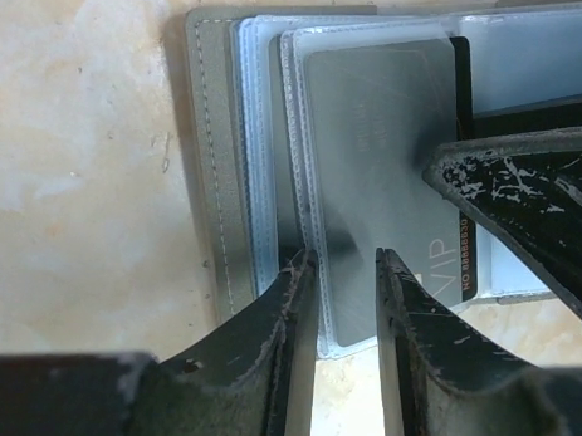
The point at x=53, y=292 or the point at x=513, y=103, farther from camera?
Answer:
the point at x=513, y=103
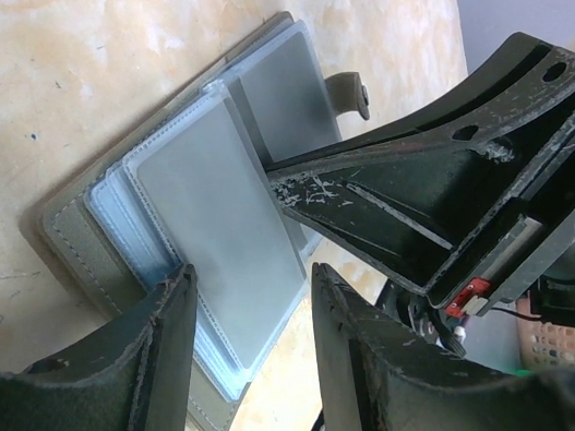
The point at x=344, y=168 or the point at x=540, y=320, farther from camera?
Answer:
the point at x=540, y=320
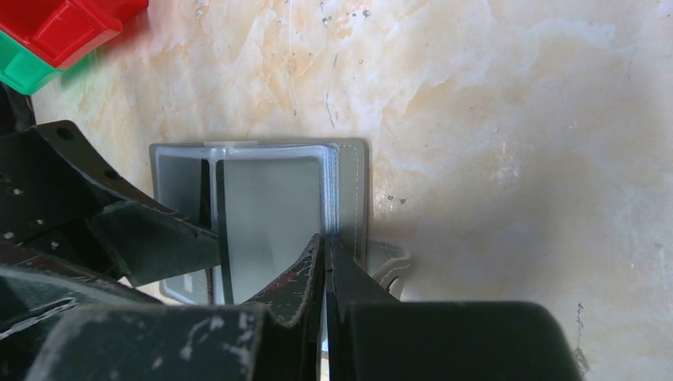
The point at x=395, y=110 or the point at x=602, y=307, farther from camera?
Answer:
the point at x=395, y=110
